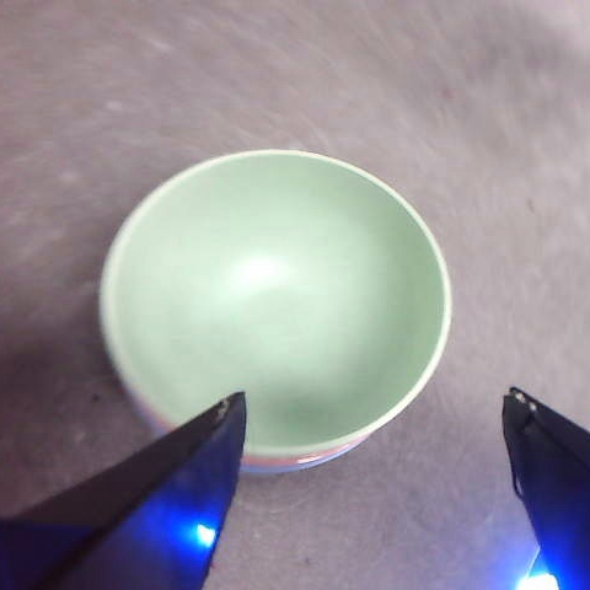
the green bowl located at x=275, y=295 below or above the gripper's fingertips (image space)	above
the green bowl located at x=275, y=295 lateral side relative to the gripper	left
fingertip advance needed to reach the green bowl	207 millimetres
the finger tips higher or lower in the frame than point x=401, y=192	lower
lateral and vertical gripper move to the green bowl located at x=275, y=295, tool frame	left by 62 millimetres and down by 49 millimetres
